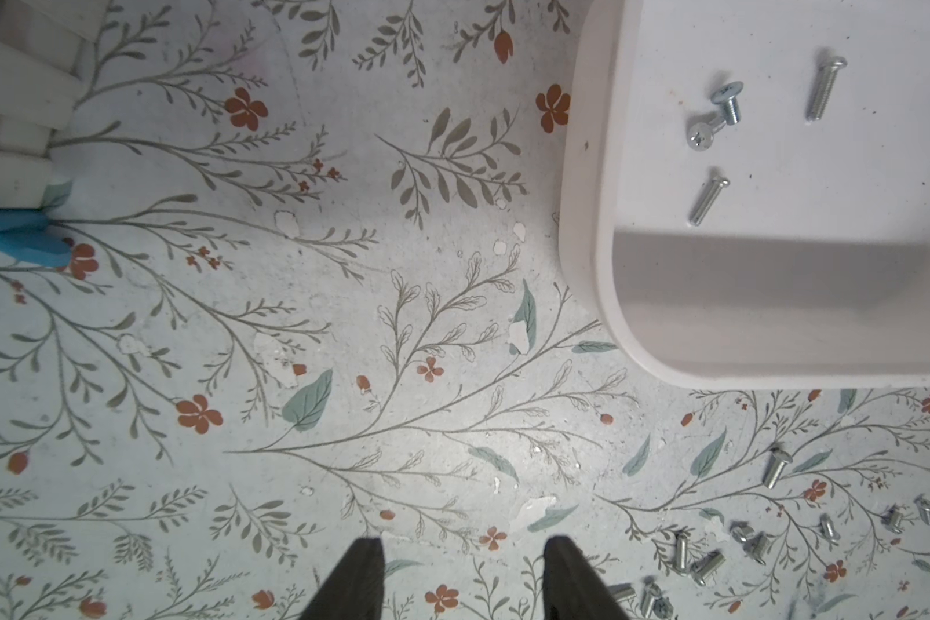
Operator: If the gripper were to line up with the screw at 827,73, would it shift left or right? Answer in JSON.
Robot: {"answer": "right"}
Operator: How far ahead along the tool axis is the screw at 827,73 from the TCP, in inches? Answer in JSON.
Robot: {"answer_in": 5.7}
